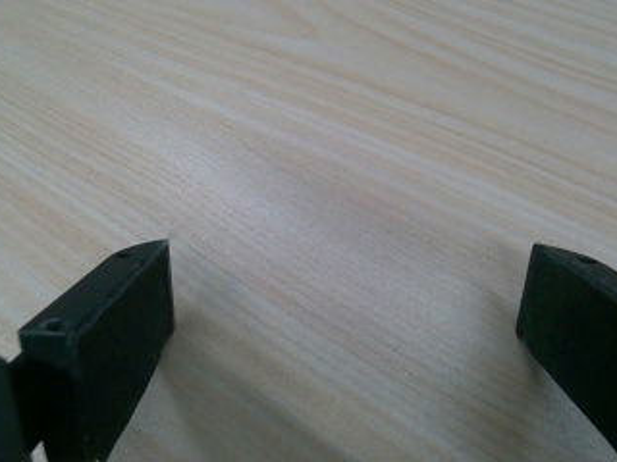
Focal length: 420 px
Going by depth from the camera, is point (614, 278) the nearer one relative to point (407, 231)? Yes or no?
Yes.

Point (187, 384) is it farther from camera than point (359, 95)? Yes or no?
No.

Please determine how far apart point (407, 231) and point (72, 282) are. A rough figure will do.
~9 cm.

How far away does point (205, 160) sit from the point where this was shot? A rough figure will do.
~13 cm.

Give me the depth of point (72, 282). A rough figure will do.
~11 cm.

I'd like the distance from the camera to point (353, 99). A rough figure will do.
~14 cm.

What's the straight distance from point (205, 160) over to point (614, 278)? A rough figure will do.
~10 cm.

